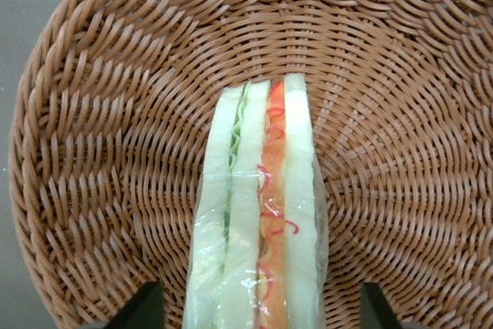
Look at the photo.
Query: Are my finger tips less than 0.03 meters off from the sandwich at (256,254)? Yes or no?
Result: No.
